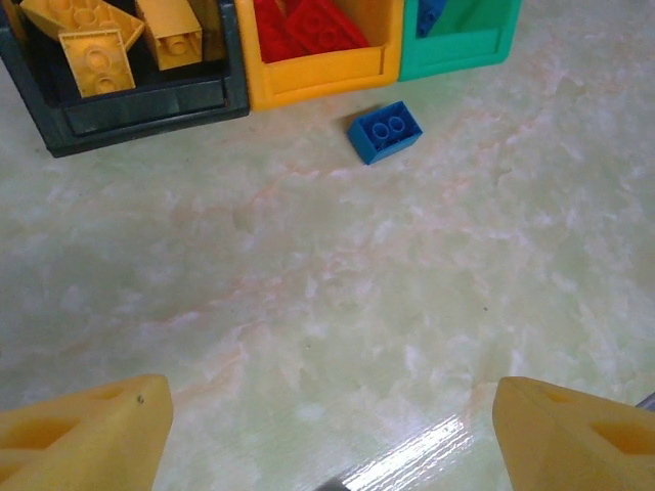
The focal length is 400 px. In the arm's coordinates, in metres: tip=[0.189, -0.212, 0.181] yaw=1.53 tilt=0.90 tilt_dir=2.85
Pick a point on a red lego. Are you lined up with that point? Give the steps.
Red lego: pixel (321, 28)
Going straight down, the gripper lands at: (251, 381)
Offset right in the picture ≈ 0.025 m
Offset up in the picture ≈ 0.246 m
Picture right, in the arm's axes = (cos(yaw), sin(yaw)) = (cos(1.53), sin(1.53)) = (0.041, 0.999)
Picture up, in the arm's axes = (-sin(yaw), cos(yaw)) = (-0.999, 0.041)
Move = offset right × picture right + offset up × picture up = 0.025 × (0.041, 0.999) + 0.246 × (-0.999, 0.041) = (-0.245, 0.035) m
Target = tip + move = (0.189, -0.212) + (-0.245, 0.035) = (-0.056, -0.177) m
Length of the move = √((-0.245)² + 0.035²) = 0.247 m
Lined up (within 0.02 m)? 0.247 ≥ 0.02, so no
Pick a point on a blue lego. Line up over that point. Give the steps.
Blue lego: pixel (387, 130)
Going straight down, the gripper lands at: (251, 381)
Offset right in the picture ≈ 0.084 m
Offset up in the picture ≈ 0.183 m
Picture right, in the arm's axes = (cos(yaw), sin(yaw)) = (cos(1.53), sin(1.53)) = (0.041, 0.999)
Picture up, in the arm's axes = (-sin(yaw), cos(yaw)) = (-0.999, 0.041)
Move = offset right × picture right + offset up × picture up = 0.084 × (0.041, 0.999) + 0.183 × (-0.999, 0.041) = (-0.179, 0.091) m
Target = tip + move = (0.189, -0.212) + (-0.179, 0.091) = (0.010, -0.121) m
Length of the move = √((-0.179)² + 0.091²) = 0.201 m
Lined up before the move (within 0.02 m)? 0.201 ≥ 0.02, so no
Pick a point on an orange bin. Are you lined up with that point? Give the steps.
Orange bin: pixel (292, 81)
Going straight down, the gripper lands at: (251, 381)
Offset right in the picture ≈ 0.006 m
Offset up in the picture ≈ 0.192 m
Picture right, in the arm's axes = (cos(yaw), sin(yaw)) = (cos(1.53), sin(1.53)) = (0.041, 0.999)
Picture up, in the arm's axes = (-sin(yaw), cos(yaw)) = (-0.999, 0.041)
Move = offset right × picture right + offset up × picture up = 0.006 × (0.041, 0.999) + 0.192 × (-0.999, 0.041) = (-0.192, 0.014) m
Target = tip + move = (0.189, -0.212) + (-0.192, 0.014) = (-0.003, -0.198) m
Length of the move = √((-0.192)² + 0.014²) = 0.193 m
Lined up (within 0.02 m)? 0.193 ≥ 0.02, so no
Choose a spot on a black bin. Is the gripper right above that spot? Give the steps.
Black bin: pixel (203, 92)
Going straight down, the gripper lands at: (251, 381)
Offset right in the picture ≈ -0.049 m
Offset up in the picture ≈ 0.168 m
Picture right, in the arm's axes = (cos(yaw), sin(yaw)) = (cos(1.53), sin(1.53)) = (0.041, 0.999)
Picture up, in the arm's axes = (-sin(yaw), cos(yaw)) = (-0.999, 0.041)
Move = offset right × picture right + offset up × picture up = -0.049 × (0.041, 0.999) + 0.168 × (-0.999, 0.041) = (-0.170, -0.042) m
Target = tip + move = (0.189, -0.212) + (-0.170, -0.042) = (0.019, -0.254) m
Length of the move = √((-0.170)² + (-0.042)²) = 0.175 m
Lined up (within 0.02 m)? 0.175 ≥ 0.02, so no
